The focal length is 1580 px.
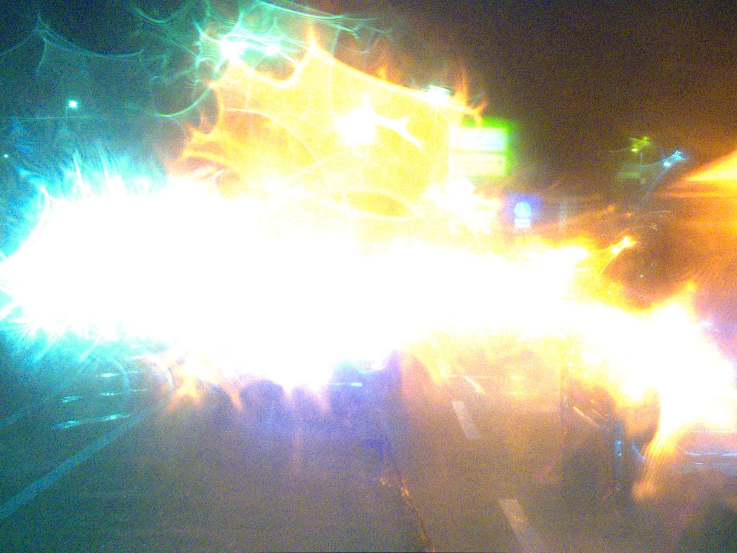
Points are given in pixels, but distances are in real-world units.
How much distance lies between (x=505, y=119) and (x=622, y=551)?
54368mm

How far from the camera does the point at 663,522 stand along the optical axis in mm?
8205

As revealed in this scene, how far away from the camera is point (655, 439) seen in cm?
809

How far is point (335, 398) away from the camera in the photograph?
14.4 metres

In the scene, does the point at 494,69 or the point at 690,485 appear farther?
the point at 494,69

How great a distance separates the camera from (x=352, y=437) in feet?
47.6

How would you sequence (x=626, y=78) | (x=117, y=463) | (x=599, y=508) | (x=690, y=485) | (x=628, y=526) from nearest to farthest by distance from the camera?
(x=690, y=485) → (x=628, y=526) → (x=599, y=508) → (x=117, y=463) → (x=626, y=78)

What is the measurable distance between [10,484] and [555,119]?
5302 cm

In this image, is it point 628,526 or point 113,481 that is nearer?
point 628,526

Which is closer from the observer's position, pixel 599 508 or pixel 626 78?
pixel 599 508

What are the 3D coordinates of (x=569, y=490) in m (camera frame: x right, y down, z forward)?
(1.27, 1.34, 9.94)

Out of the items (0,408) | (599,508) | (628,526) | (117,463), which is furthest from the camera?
(0,408)

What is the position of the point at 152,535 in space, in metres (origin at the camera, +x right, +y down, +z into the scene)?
(-1.11, 1.33, 8.14)

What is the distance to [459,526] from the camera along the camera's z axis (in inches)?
343

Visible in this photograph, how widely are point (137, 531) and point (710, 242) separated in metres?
3.35

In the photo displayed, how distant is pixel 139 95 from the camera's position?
27.0 metres

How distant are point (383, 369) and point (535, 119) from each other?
48.1 metres

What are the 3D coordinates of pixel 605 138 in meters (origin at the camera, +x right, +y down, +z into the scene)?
(9.23, -5.32, 61.32)

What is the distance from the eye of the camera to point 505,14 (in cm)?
6108

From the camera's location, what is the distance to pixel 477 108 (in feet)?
202

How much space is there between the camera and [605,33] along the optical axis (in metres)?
61.1

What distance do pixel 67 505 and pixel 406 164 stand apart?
174 ft

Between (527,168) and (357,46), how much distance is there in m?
8.15
